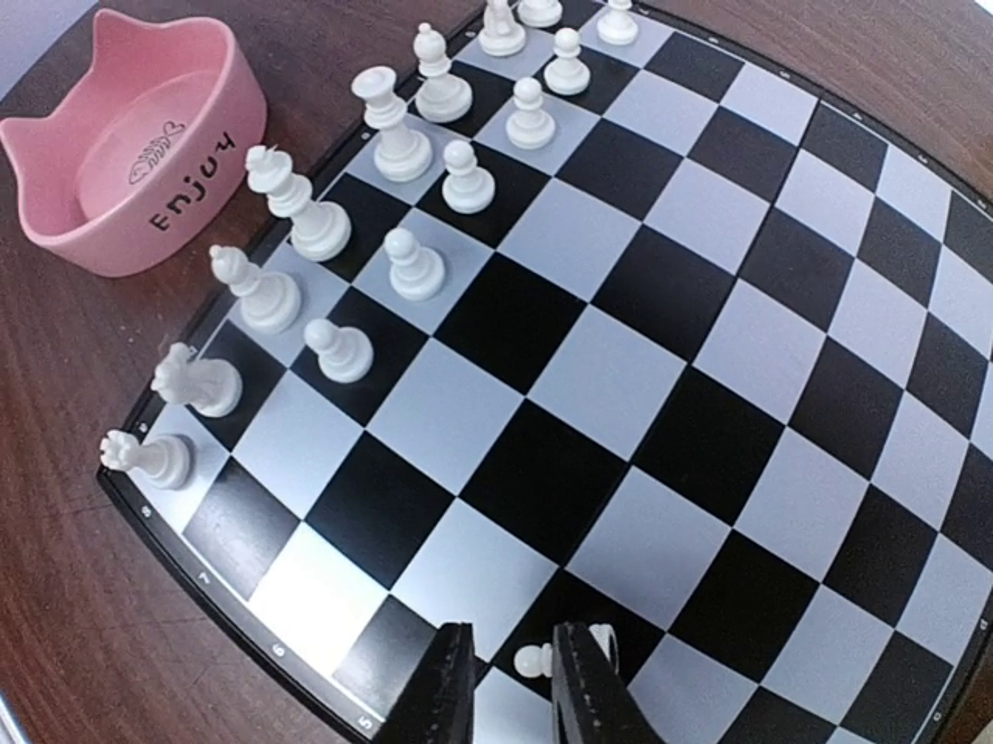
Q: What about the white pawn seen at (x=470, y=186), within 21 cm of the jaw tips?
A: yes
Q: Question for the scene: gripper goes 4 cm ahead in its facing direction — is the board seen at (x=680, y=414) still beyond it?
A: yes
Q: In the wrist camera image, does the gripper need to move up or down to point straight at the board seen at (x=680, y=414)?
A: up
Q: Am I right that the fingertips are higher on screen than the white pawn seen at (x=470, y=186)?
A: no
